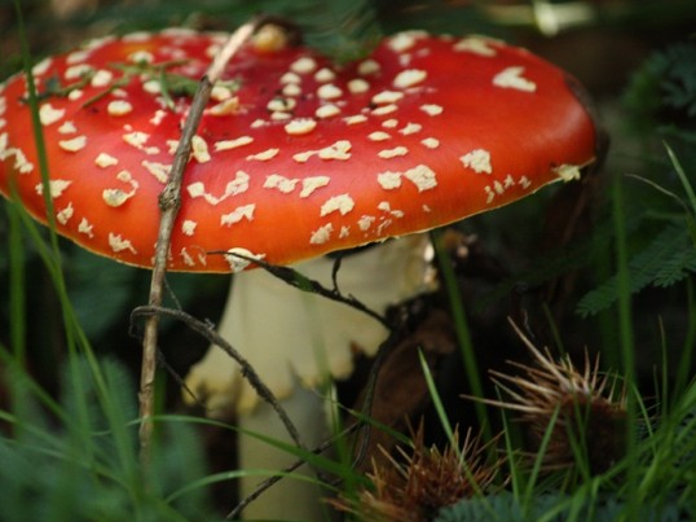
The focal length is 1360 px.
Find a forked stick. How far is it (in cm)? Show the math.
Pixel: (170, 219)
Edges: (142, 460), (243, 25)
Apparent size = √((243 − 142)² + (460 − 25)²) = 447 px
True size ≈ 10.7 cm
Distance from the camera = focal length × true size / apparent size = 1360 × 10.7 / 447 = 32.6 cm
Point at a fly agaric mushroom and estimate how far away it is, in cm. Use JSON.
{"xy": [281, 159], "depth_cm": 32.9}
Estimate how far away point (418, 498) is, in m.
0.297
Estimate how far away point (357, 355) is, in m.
0.403
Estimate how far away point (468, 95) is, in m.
0.353
